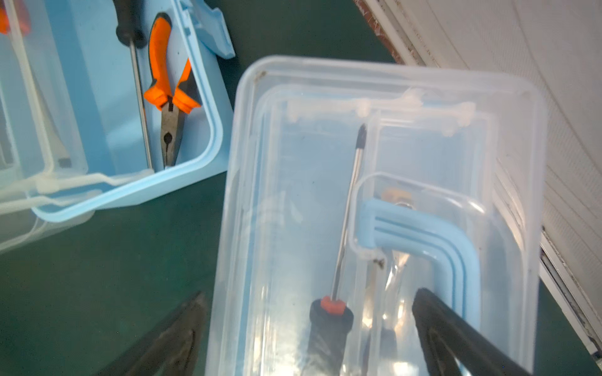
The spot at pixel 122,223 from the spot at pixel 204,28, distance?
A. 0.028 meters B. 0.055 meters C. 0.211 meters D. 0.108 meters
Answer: C
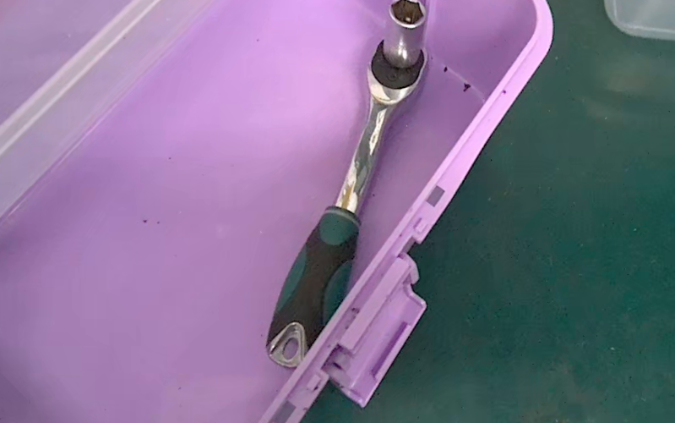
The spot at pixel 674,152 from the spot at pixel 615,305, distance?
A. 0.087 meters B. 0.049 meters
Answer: A
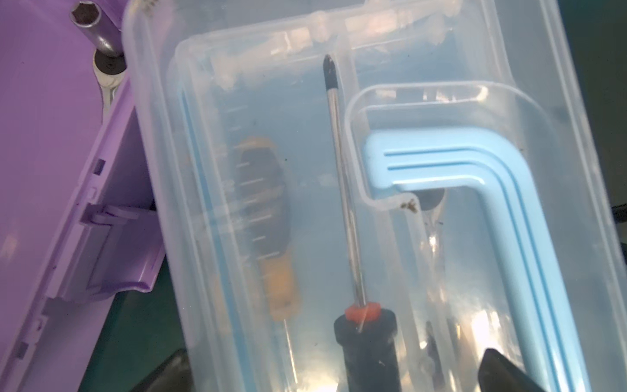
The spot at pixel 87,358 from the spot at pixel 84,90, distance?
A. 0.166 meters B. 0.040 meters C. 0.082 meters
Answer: A
